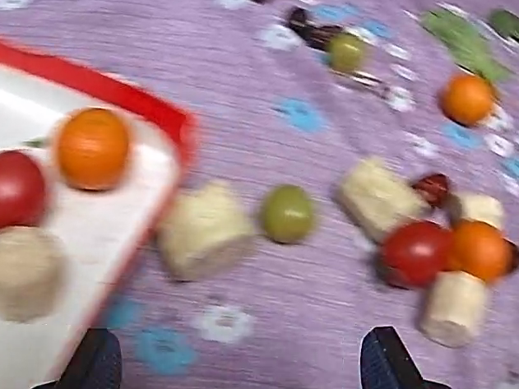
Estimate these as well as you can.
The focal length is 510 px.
- The red tomato seen at (11, 182) is the destination. Which way should the green round fruit seen at (285, 211) be pushed: left or right?
a. right b. left
- b.
- Assess: is the green round fruit seen at (285, 211) too wide for a finger spread of 55 mm?
a. No b. Yes
- a.
